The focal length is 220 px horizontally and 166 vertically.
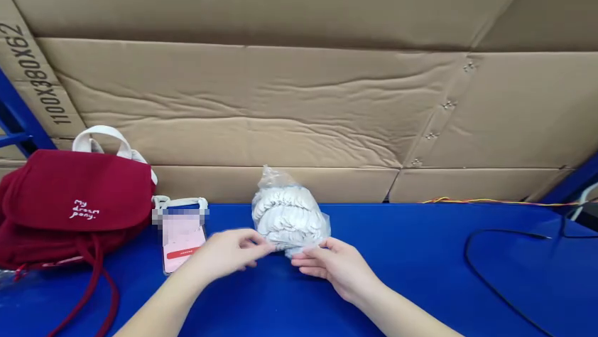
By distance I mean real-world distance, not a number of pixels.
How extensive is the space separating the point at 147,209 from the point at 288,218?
24.5 centimetres

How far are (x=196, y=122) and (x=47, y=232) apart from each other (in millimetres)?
333

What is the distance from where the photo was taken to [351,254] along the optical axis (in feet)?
1.030

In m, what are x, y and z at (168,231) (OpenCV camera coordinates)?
(-0.251, 0.160, 0.385)

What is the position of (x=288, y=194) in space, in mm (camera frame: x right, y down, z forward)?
(-19, 63, 402)

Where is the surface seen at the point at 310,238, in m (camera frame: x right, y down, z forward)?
(0.018, 0.147, 0.350)

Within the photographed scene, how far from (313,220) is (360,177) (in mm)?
239

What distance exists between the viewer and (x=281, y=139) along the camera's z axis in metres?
0.468

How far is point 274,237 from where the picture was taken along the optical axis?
35.0 centimetres

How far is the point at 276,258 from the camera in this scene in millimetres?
354

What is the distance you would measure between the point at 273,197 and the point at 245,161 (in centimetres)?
13.7

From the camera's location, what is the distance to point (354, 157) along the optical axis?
1.718 feet

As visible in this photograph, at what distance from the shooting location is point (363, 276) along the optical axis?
0.901 feet

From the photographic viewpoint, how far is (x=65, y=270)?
37.7 centimetres

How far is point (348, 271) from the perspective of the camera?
0.280 metres

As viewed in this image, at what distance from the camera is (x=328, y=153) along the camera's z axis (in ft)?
1.656
